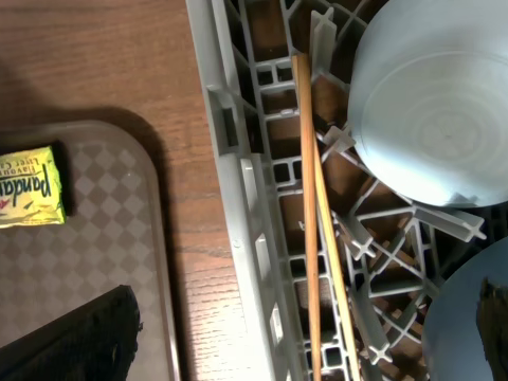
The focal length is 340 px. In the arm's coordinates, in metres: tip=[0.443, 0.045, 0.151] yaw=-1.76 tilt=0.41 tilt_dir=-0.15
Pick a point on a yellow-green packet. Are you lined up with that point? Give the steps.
Yellow-green packet: pixel (13, 185)
Going straight down, the gripper lands at: (305, 238)
Error right in the picture ≈ -0.210 m
Error up in the picture ≈ 0.034 m
Picture right, in the arm's axes = (cos(yaw), sin(yaw)) = (cos(-1.76), sin(-1.76)) = (-0.188, -0.982)
Picture up, in the arm's axes = (-sin(yaw), cos(yaw)) = (0.982, -0.188)
Move = error right * picture right + error up * picture up = -0.210 * (-0.188, -0.982) + 0.034 * (0.982, -0.188) = (0.073, 0.200) m
Target = tip + move = (0.443, 0.045) + (0.073, 0.200) = (0.516, 0.245) m
Length of the move = sqrt(0.073^2 + 0.200^2) = 0.213 m
Lined up (within 0.02 m)? 0.213 >= 0.02, so no
